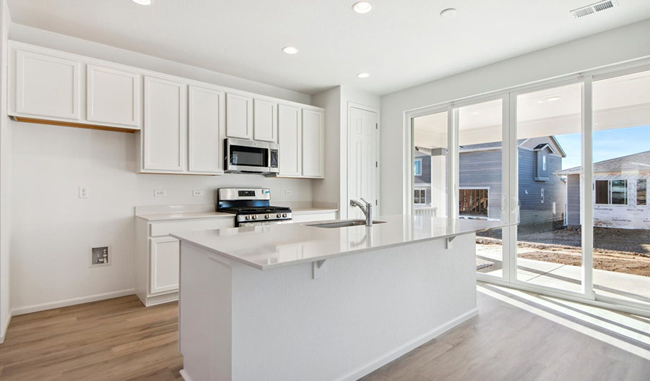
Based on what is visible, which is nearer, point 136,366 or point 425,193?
point 136,366

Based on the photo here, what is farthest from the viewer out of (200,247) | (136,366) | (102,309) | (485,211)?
(485,211)

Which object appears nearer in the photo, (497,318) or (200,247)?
(200,247)

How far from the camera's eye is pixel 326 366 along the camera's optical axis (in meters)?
1.83

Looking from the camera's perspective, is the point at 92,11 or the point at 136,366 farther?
the point at 92,11

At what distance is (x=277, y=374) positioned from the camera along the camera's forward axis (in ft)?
5.36

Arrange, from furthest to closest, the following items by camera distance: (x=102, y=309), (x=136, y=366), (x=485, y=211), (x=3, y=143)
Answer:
1. (x=485, y=211)
2. (x=102, y=309)
3. (x=3, y=143)
4. (x=136, y=366)

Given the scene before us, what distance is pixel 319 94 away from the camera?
4.91m

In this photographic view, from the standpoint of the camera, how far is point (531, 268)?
3.69 m

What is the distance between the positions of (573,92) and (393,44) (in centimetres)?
192

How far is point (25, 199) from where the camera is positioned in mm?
2969

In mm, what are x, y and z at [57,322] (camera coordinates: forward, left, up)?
(2770, 2235, -1098)

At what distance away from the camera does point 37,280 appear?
3.03m

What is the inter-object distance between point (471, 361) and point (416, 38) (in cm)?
273

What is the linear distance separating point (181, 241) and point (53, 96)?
1.98 meters

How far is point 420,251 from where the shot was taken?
2.41 metres

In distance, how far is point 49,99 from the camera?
279cm

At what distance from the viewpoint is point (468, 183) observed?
4.18 meters

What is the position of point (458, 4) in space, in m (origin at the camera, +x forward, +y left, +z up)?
(2.57, -1.03, 1.44)

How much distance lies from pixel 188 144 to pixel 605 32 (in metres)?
4.17

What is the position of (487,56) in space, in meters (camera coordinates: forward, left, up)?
(3.57, -1.74, 1.44)

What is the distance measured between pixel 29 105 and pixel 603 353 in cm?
468

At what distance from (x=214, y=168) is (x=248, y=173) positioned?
420mm
